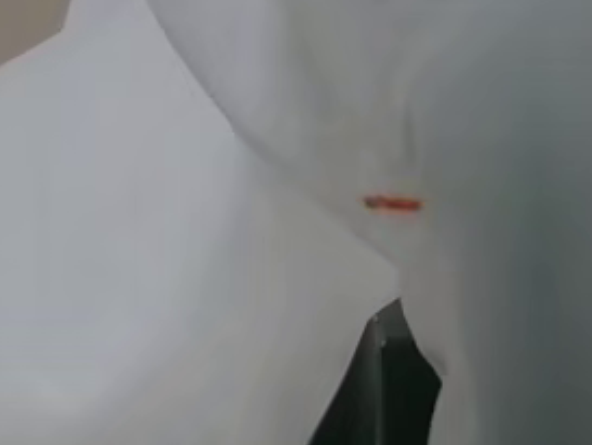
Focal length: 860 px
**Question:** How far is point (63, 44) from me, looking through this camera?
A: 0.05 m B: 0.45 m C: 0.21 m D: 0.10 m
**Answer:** C

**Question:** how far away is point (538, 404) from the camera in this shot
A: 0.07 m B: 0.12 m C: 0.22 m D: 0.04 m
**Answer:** A

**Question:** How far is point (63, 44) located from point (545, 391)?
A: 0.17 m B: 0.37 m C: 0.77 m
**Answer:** A

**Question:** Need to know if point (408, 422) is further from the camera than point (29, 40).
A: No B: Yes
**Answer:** A

